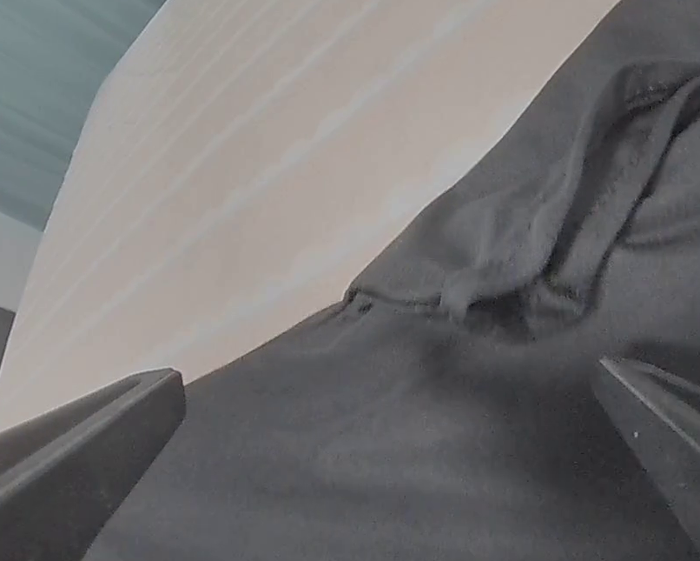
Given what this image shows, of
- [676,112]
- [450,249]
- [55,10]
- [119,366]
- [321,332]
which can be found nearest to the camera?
[676,112]

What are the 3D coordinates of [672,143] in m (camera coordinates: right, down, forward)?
(0.086, -0.031, 0.098)

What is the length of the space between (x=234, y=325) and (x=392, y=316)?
0.12 metres

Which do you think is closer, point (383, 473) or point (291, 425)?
point (383, 473)

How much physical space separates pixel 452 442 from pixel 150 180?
40.2 centimetres

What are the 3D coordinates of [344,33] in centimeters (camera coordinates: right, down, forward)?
(-0.5, -15.6, 25.8)

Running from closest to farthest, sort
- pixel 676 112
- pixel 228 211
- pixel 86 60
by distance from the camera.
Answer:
pixel 676 112 < pixel 228 211 < pixel 86 60

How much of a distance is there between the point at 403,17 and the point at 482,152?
116 millimetres

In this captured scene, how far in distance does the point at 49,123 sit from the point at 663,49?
2042 mm

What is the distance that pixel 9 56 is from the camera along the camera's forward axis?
1268mm

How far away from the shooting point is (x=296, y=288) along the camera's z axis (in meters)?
0.21

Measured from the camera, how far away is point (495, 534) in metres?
0.12

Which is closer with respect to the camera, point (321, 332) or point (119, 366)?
point (321, 332)

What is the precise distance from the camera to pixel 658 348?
0.309 feet

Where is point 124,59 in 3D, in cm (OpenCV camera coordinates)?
(-61.5, -54.8, 102.5)

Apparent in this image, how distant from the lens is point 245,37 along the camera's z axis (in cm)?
38.8

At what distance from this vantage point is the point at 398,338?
15.1cm

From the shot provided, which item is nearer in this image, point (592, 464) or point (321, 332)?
point (592, 464)

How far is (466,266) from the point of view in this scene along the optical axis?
133 mm

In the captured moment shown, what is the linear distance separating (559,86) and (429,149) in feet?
0.23

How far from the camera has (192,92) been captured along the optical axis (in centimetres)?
43.9

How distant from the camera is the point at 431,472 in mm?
133

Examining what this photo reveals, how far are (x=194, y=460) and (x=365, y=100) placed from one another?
0.20m
